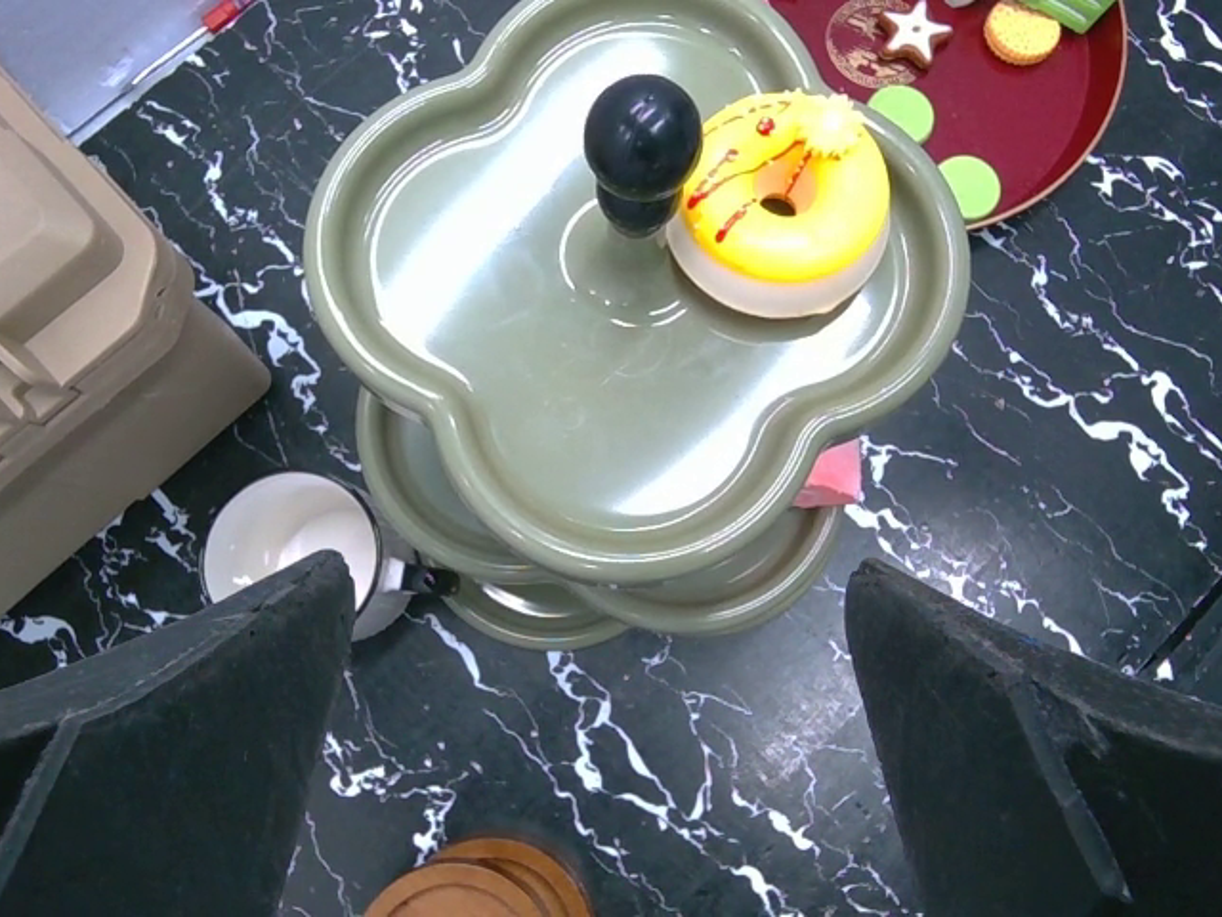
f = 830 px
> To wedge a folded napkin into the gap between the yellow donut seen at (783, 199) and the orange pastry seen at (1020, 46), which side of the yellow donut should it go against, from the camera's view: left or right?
right
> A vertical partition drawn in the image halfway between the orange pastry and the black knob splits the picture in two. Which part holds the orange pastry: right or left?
right
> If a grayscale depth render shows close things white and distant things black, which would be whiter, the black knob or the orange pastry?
the black knob
